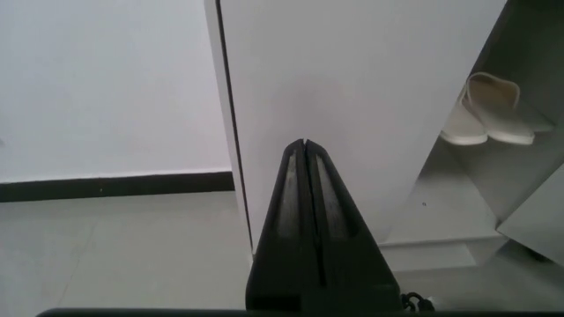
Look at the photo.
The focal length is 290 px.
[request] Which of the two, the surface at (65, 282) or the surface at (202, 20), is further from the camera?
[reply] the surface at (65, 282)
[request] How much distance lies between the surface at (531, 159) and the surface at (201, 34), point to point?
[reply] 57.7 centimeters
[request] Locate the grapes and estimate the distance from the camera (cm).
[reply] grapes not visible
[request] which one is more distant the white slippers or the surface at (235, 17)
[reply] the white slippers
